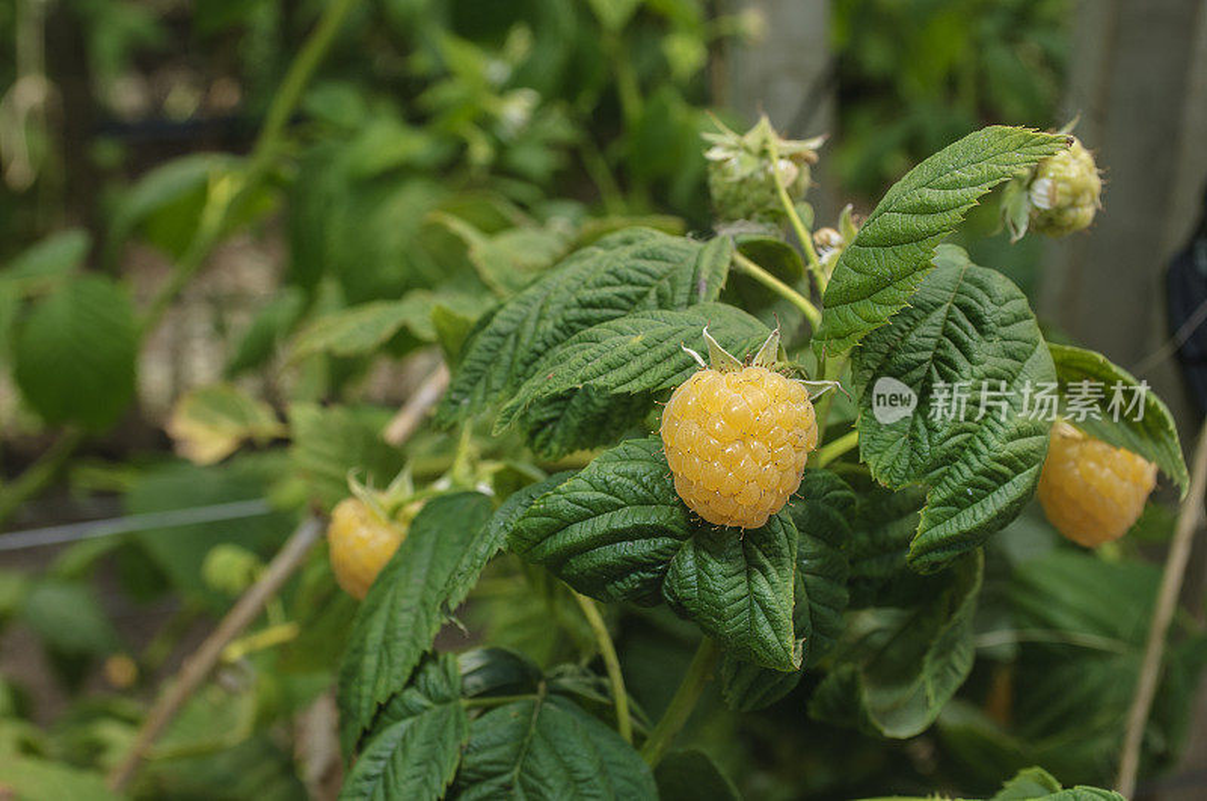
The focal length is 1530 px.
What depth would a depth sensor at the camera report for the green unripe raspberry at (x=756, y=172)? A rough figure will do. Tell me briefly.
Answer: 222 mm or so.
Can you measure the green leaf at (x=942, y=430) to the leaf petiole at (x=608, y=664)? A rough figure will do. Tell me briefly.
Answer: Just about 66 mm.
I'd like to know the distance between the hairy stem at (x=797, y=222) and the spot at pixel (x=860, y=269). A rough figure will do. Tell me briefly.
Answer: approx 27 mm
Pick the nearer of the hairy stem at (x=797, y=222) and the ripe golden raspberry at (x=738, y=439). Answer in a sentence.
Answer: The ripe golden raspberry is the nearer one.
Tell me the distance from the viewpoint to the leaf petiole at (x=608, y=664). A rough figure will do. Answer in a sentence.
Answer: The depth is 231 mm.
